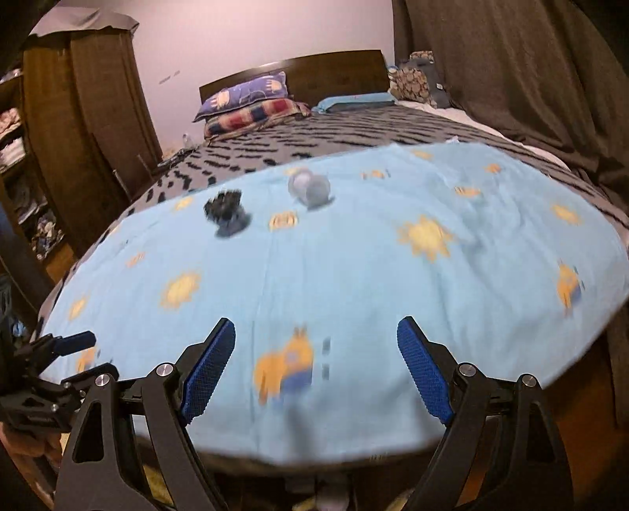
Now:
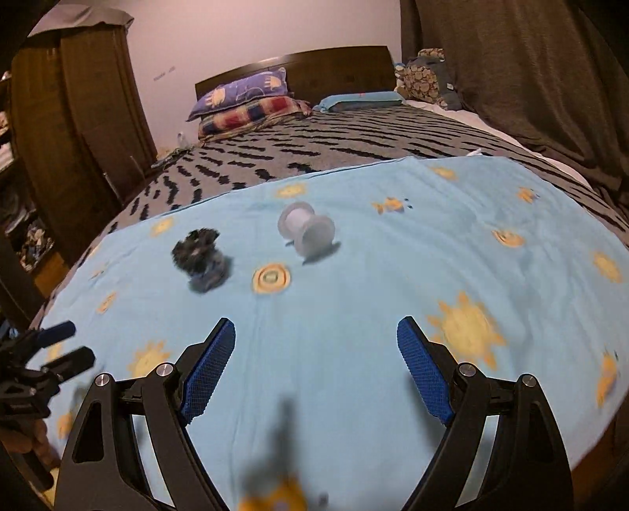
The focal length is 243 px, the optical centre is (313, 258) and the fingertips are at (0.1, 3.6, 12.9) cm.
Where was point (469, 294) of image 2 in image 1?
[428, 218]
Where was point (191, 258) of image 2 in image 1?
[220, 210]
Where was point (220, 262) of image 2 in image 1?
[242, 215]
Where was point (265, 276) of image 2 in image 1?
[279, 219]
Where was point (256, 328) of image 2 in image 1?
[270, 257]
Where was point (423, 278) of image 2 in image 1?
[396, 212]
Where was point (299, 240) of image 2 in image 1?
[304, 194]
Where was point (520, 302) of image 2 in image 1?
[472, 225]
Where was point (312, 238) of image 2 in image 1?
[314, 193]
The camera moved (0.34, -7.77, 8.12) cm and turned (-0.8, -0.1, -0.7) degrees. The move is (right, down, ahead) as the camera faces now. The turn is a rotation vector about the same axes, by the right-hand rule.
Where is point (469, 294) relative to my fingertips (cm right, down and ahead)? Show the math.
In image 1: (428, 218)
Lens distortion: too large to triangulate
Estimated depth ≈ 16.9 cm
Right of the camera ≈ 12.8 cm
Down from the camera ≈ 2.9 cm
Offset = (right, down, depth) - fingertips = (12.8, 2.9, 16.9) - (0.1, 3.6, 12.9) = (12.7, -0.7, 4.0) cm
Is that point where the fingertips would close? no
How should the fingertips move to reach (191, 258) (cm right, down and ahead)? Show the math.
In image 1: (220, 210)
Lens distortion: too large to triangulate
Estimated depth ≈ 24.7 cm
Right of the camera ≈ -13.7 cm
Down from the camera ≈ -0.1 cm
Offset = (right, down, depth) - fingertips = (-13.7, -0.1, 24.7) - (0.1, 3.6, 12.9) = (-13.8, -3.7, 11.8) cm
Is that point where the fingertips would close? no
